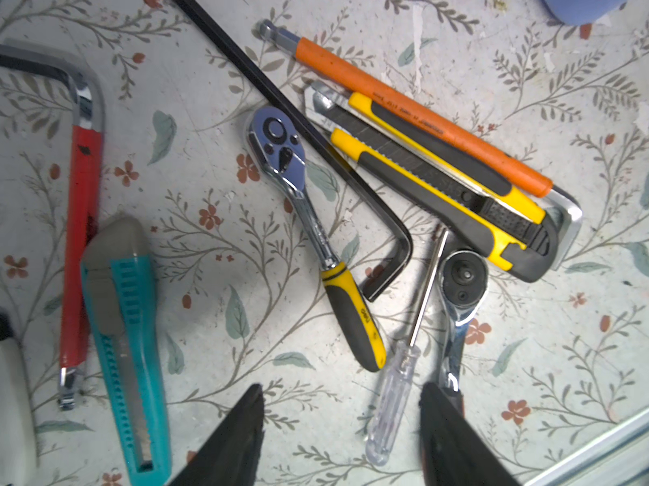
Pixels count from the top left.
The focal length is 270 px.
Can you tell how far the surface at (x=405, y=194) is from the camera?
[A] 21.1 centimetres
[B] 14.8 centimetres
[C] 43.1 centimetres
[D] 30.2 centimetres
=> [B]
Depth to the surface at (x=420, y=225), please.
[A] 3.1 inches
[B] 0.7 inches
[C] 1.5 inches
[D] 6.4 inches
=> [D]
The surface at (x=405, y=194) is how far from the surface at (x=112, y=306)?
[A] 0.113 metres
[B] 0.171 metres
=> [B]
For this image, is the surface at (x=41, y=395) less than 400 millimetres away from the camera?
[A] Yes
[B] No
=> [A]
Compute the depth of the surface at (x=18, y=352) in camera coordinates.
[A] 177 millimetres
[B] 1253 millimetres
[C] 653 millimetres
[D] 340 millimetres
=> [A]
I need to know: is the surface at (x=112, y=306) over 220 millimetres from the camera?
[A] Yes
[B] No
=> [B]
